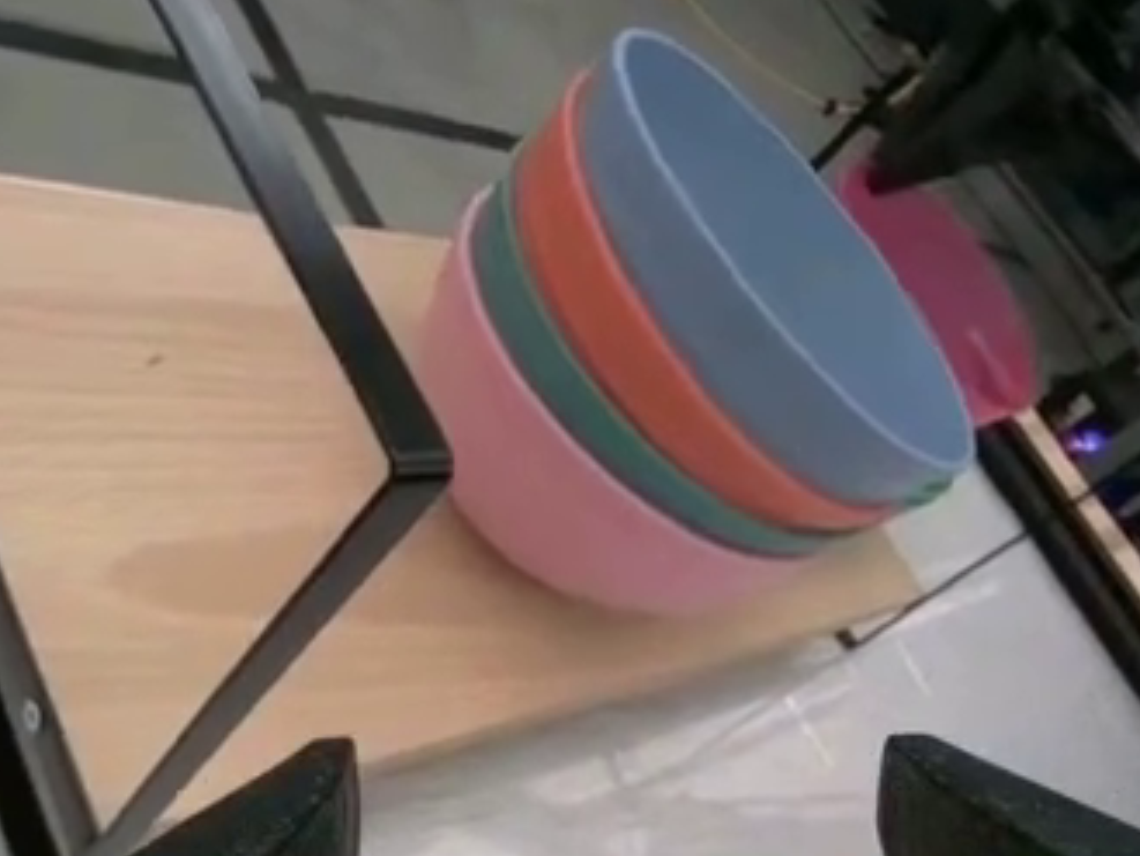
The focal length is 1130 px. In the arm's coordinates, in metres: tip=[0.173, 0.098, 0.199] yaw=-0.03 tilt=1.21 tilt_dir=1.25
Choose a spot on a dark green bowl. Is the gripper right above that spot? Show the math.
Dark green bowl: at (583, 410)
Where the gripper would land: below the picture
Error right in the picture ≈ 0.051 m
Error up in the picture ≈ 0.164 m
Picture right, in the arm's axes = (cos(yaw), sin(yaw)) = (cos(-0.03), sin(-0.03)) = (1.000, -0.030)
Picture up, in the arm's axes = (-sin(yaw), cos(yaw)) = (0.030, 1.000)
Move = error right × picture right + error up × picture up = 0.051 × (1.000, -0.030) + 0.164 × (0.030, 1.000) = (0.056, 0.162) m
New position = tip + move = (0.173, 0.098) + (0.056, 0.162) = (0.229, 0.260) m
Length of the move = √(0.056² + 0.162²) = 0.171 m
Lined up (within 0.02 m)? 0.171 ≥ 0.02, so no
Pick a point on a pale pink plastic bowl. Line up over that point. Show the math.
Pale pink plastic bowl: at (535, 493)
Where the gripper would land: below the picture
Error right in the picture ≈ 0.060 m
Error up in the picture ≈ 0.167 m
Picture right, in the arm's axes = (cos(yaw), sin(yaw)) = (cos(-0.03), sin(-0.03)) = (1.000, -0.030)
Picture up, in the arm's axes = (-sin(yaw), cos(yaw)) = (0.030, 1.000)
Move = error right × picture right + error up × picture up = 0.060 × (1.000, -0.030) + 0.167 × (0.030, 1.000) = (0.065, 0.165) m
New position = tip + move = (0.173, 0.098) + (0.065, 0.165) = (0.238, 0.263) m
Length of the move = √(0.065² + 0.165²) = 0.177 m
Lined up to begin with (within 0.02 m)? 0.177 ≥ 0.02, so no
